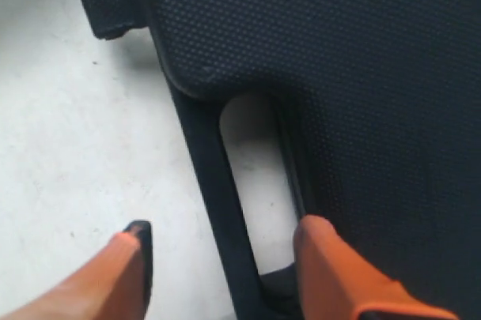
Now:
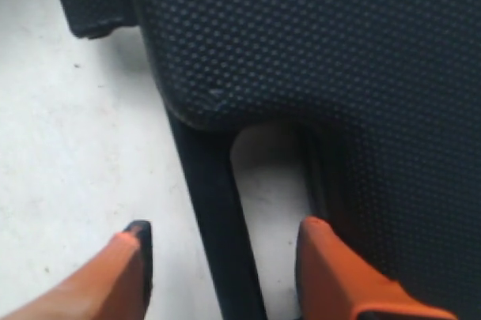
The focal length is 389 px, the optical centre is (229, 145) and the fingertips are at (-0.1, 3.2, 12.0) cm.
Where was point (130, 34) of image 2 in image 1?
[140, 35]
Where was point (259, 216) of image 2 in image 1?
[246, 181]
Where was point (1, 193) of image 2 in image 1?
[34, 170]
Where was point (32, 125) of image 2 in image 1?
[59, 112]
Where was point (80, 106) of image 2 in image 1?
[98, 95]
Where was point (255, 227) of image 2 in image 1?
[243, 189]
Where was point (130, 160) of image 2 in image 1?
[140, 138]
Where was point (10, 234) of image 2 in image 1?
[42, 204]
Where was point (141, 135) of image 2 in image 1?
[147, 118]
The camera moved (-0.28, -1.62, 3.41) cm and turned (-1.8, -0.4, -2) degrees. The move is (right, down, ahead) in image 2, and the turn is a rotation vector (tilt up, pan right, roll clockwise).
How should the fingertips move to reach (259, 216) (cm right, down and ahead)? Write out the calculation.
Match in image 1: (246, 181)
Lens distortion: small
Without the rotation = (246, 181) rotated by (1.8, 0.4, 2) degrees = (248, 169)
Shift in y = 169 - 216 = -47 px
Pixels from centre = 169 - 145 = 24 px
Depth = (focal length * move down - pixels from centre * move ahead) / shift = (389 * (-1.62) - 24 * 3.41) / (-47) = (-630.18 - 81.84) / (-47) = -712.02 / (-47) = 15.1 cm
Right of the camera = (x - centre x) * depth / focal length = (259 - 229) * 15.1 / 389 = 1.2 cm
Down from the camera = (y - centre y) * depth / focal length = (216 - 145) * 15.1 / 389 = 2.8 cm
Offset = (right, down, depth) - fingertips = (1.2, 2.8, 15.1) - (-0.1, 3.2, 12.0) = (1.3, -0.4, 3.1) cm
Between the fingers? no
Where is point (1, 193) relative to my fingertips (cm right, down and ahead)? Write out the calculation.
Match in image 1: (34, 170)
Lens distortion: small
Without the rotation = (34, 170) rotated by (1.8, 0.4, 2) degrees = (37, 151)
Shift in y = 151 - 193 = -42 px
Pixels from centre = 151 - 145 = 6 px
Depth = (focal length * move down - pixels from centre * move ahead) / shift = (389 * (-1.62) - 6 * 3.41) / (-42) = (-630.18 - 20.46) / (-42) = -650.64 / (-42) = 15.5 cm
Right of the camera = (x - centre x) * depth / focal length = (1 - 229) * 15.5 / 389 = -9.1 cm
Down from the camera = (y - centre y) * depth / focal length = (193 - 145) * 15.5 / 389 = 1.9 cm
Offset = (right, down, depth) - fingertips = (-9.1, 1.9, 15.5) - (-0.1, 3.2, 12.0) = (-9.0, -1.3, 3.5) cm
Between the fingers? no
